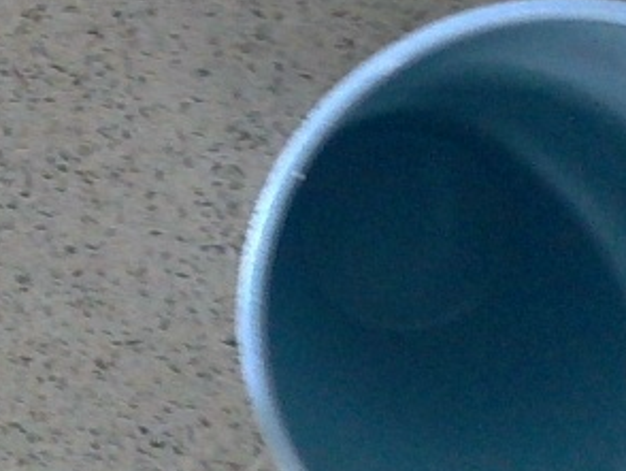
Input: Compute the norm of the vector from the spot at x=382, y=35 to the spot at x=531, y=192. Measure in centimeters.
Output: 5.1 cm.
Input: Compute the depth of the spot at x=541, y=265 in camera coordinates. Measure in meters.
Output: 0.208 m.
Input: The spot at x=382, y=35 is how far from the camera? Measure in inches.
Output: 8.2 in.
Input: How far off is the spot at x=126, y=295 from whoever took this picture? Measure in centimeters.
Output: 20.5 cm.
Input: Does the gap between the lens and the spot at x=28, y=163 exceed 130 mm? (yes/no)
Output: Yes.
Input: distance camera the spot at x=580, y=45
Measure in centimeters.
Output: 11.7 cm.
